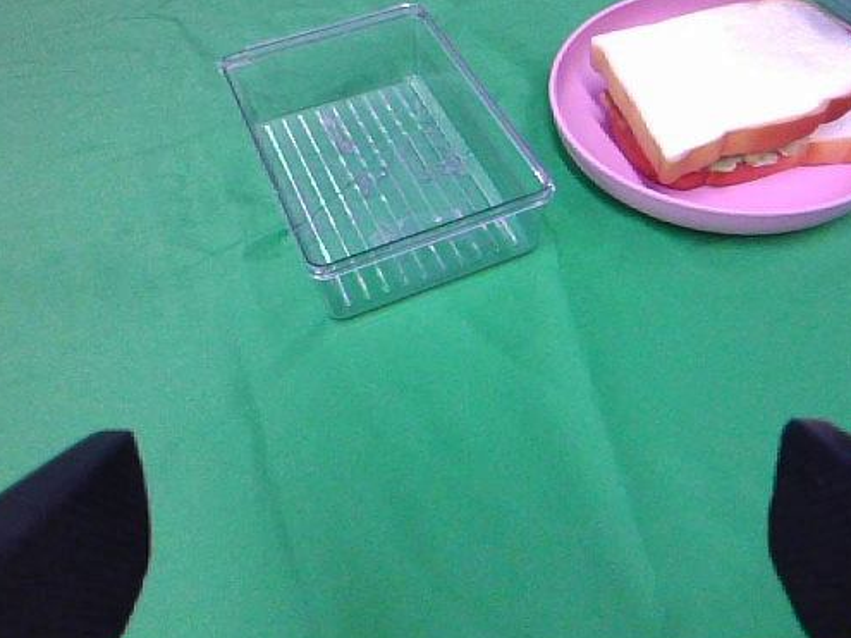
How far must the jaws travel forward to reach the level of the plate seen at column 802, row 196? Report lengths in centimetres.
Answer:
35.5 cm
Checking alignment with the plate: does the arm go left or right?
Answer:
Right
